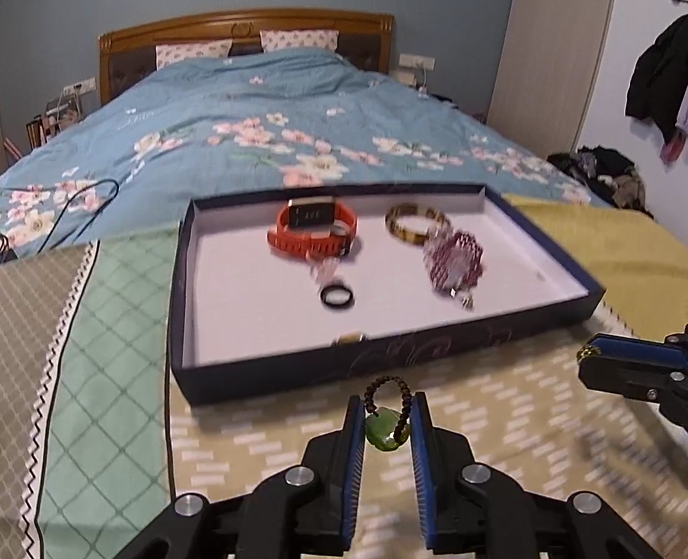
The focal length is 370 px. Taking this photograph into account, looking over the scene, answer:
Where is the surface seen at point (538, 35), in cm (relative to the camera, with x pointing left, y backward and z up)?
(-118.0, -171.7, 162.9)

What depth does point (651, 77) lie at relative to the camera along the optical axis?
0.991 metres

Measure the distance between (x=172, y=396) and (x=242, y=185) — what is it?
389mm

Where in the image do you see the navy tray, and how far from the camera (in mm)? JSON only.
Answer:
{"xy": [261, 374], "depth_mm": 171}

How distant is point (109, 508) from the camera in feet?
0.391

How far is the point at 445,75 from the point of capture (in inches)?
86.60

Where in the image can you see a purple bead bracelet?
(454,259)

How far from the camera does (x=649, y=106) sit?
3.424ft

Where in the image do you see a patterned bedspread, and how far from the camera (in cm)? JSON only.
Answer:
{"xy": [248, 454], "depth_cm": 15.5}

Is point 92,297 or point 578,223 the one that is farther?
point 578,223

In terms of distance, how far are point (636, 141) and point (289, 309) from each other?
1.911 m

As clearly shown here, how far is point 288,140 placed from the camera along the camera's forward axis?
2.338 ft

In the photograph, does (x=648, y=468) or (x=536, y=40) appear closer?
(x=648, y=468)

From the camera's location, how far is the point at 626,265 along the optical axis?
317 mm

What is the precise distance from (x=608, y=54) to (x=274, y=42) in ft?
5.924

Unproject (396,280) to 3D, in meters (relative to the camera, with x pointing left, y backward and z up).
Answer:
(-0.039, -0.266, 0.000)

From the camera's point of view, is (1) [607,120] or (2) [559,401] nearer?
(2) [559,401]

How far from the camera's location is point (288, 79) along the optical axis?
1.486m

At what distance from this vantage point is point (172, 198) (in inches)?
18.48

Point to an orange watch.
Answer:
(312, 227)

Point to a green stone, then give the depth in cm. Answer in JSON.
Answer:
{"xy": [387, 433], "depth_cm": 12.0}

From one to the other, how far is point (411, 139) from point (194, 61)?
1.389m

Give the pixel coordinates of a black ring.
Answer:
[336, 297]
